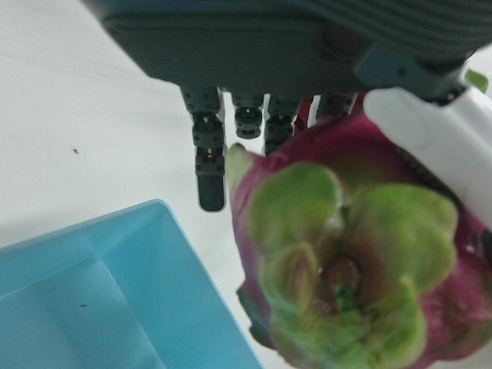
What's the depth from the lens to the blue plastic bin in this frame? 37.0 cm.
